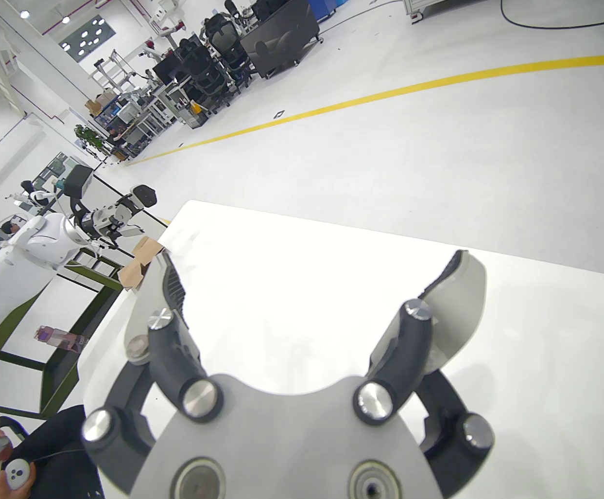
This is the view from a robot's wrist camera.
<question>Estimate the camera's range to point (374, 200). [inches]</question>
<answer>46 in</answer>
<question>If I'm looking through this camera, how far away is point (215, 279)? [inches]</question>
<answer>19 in</answer>
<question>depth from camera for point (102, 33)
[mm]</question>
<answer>4026 mm</answer>
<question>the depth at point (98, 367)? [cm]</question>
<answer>54 cm</answer>
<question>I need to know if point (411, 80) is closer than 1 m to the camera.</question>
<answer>no</answer>
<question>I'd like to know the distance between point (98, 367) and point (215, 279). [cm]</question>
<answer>40 cm</answer>
